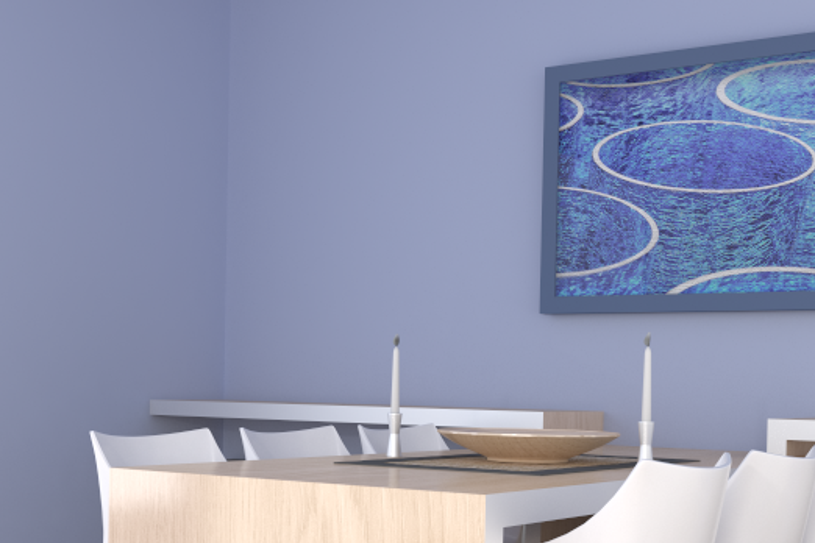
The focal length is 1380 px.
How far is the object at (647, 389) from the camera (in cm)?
346.1
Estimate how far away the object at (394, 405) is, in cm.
390.4
